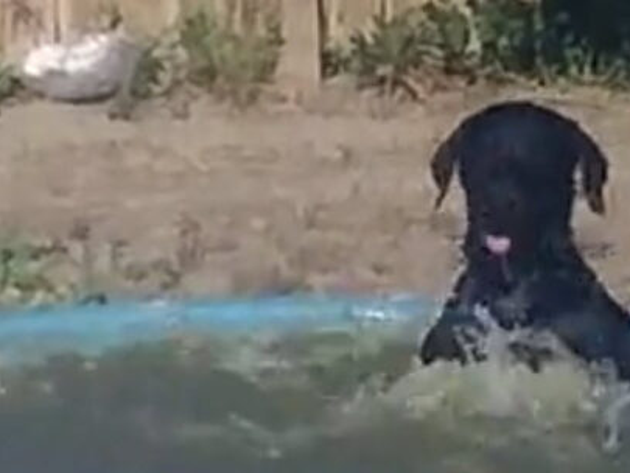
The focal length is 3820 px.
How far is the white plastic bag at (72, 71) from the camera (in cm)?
1200.0
